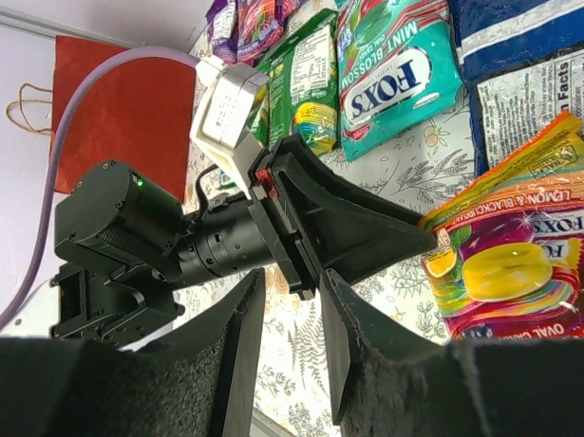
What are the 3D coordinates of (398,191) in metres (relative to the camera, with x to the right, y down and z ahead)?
(0.091, -0.023, 0.317)

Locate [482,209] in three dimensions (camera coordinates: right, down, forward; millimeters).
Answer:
(113, -5, 217)

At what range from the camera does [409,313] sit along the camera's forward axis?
0.980ft

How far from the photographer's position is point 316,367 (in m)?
0.397

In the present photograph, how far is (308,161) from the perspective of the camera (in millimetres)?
260

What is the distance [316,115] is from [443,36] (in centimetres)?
15.2

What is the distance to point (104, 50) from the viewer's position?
733 mm

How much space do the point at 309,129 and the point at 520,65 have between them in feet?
0.728

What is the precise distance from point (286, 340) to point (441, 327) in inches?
8.82

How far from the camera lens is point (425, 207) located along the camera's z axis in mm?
292

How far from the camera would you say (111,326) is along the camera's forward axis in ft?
0.866

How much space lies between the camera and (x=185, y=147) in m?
0.841

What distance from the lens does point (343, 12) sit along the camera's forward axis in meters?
0.370

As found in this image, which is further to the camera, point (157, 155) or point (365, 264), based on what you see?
point (157, 155)

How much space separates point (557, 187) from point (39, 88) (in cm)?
97.5

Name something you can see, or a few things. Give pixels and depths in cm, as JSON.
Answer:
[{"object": "teal packet", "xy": [396, 65], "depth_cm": 29.4}]

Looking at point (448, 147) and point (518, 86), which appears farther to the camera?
point (448, 147)

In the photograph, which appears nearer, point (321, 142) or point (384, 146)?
point (384, 146)
